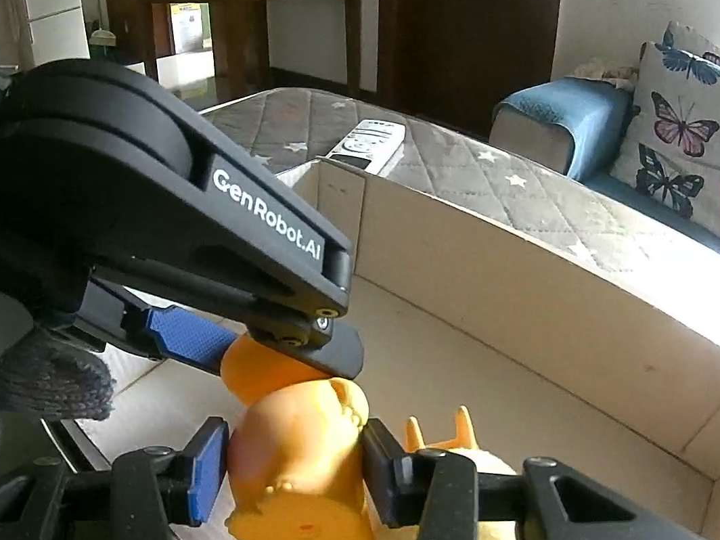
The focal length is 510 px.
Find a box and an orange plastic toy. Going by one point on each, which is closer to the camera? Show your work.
Box: pixel (463, 310), depth: about 25.2 cm
Orange plastic toy: pixel (294, 454), depth: about 11.5 cm
Compare the depths: 11.5 < 25.2
Answer: orange plastic toy
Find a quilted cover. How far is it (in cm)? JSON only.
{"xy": [287, 127], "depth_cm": 51.3}
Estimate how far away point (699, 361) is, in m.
0.17
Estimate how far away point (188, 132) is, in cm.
8.5
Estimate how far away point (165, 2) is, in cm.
206.0
